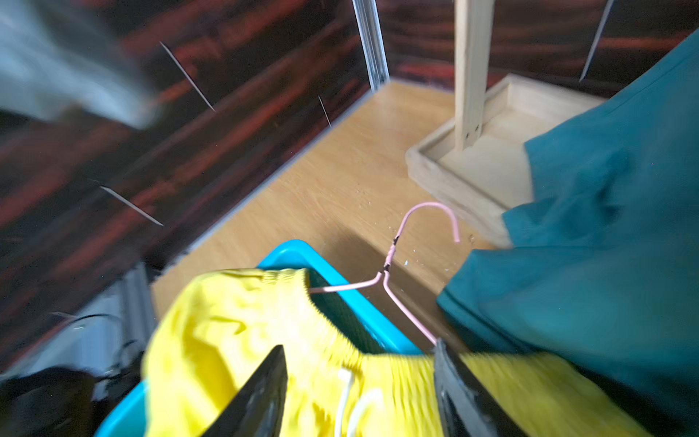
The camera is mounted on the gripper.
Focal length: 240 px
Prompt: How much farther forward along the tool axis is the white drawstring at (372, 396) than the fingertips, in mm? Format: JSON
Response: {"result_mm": 37}

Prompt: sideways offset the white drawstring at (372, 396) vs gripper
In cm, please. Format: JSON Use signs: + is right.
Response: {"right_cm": 1.2}

